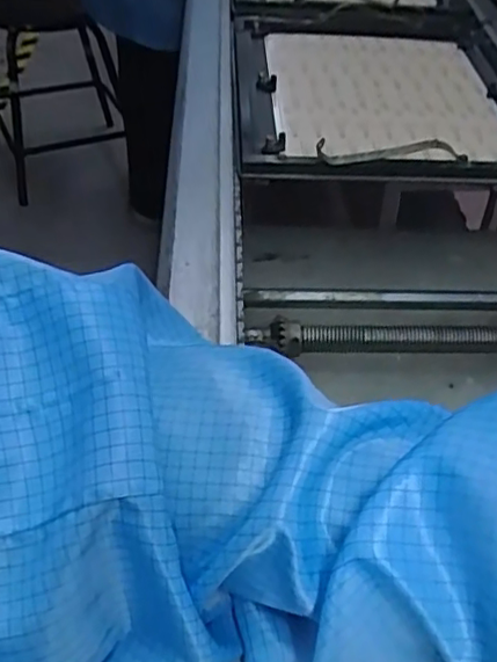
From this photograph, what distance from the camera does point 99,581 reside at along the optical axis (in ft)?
0.720

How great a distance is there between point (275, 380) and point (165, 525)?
0.224 ft

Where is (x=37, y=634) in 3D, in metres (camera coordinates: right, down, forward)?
(-0.066, 0.095, 0.208)

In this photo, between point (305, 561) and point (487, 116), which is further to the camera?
point (487, 116)

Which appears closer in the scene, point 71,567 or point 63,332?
point 71,567

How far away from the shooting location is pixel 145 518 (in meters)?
0.212

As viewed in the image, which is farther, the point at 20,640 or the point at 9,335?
the point at 9,335

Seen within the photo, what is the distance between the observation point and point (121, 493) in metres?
0.210

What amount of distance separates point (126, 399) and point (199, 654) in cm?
9.1

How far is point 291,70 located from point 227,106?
12.1cm

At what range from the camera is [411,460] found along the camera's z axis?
21.2cm

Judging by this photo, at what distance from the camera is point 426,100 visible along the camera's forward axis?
0.632 m

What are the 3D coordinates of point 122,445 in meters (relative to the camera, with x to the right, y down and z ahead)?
(-0.040, 0.036, 0.214)

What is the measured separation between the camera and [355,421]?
0.738ft

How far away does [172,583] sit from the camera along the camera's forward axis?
0.705ft

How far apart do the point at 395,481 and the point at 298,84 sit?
52.8 cm

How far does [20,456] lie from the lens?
0.738 feet

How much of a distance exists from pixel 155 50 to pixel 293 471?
1.498m

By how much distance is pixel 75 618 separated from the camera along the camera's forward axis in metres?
0.215

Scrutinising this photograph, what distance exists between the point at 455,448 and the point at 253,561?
81mm

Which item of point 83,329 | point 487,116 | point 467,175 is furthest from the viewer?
point 487,116

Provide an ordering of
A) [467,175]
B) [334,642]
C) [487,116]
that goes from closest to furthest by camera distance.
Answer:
[334,642], [467,175], [487,116]

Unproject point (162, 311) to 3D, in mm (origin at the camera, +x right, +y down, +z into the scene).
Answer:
(-40, -9, 328)
